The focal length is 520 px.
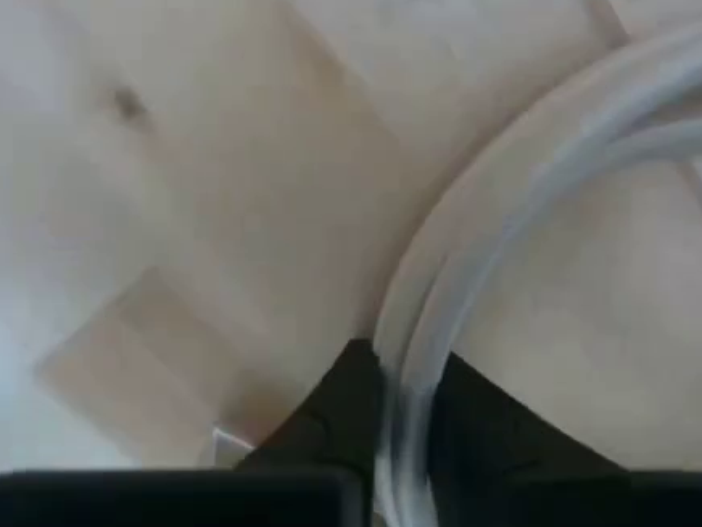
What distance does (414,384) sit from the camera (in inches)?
3.84

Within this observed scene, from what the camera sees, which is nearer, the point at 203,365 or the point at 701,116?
the point at 701,116

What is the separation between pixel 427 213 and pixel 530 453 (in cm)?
5.2

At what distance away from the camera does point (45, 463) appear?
0.125 m

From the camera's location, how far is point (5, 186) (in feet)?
0.331

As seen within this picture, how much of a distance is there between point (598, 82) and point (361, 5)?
4.2cm

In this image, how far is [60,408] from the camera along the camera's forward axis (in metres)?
0.120

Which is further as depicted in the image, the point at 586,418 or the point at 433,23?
the point at 586,418

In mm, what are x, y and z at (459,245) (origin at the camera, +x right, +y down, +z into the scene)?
(19, -3, 94)

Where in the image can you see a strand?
(400, 385)

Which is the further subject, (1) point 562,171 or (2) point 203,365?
(2) point 203,365

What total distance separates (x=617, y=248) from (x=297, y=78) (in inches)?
2.77

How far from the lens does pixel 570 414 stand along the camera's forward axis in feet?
0.386

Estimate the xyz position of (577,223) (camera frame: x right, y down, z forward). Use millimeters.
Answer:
(44, -8, 102)

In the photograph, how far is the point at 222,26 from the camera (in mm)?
91

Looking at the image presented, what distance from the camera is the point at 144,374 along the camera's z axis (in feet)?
0.380

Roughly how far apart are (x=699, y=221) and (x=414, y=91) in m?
0.062

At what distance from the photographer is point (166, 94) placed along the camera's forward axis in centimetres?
9.5
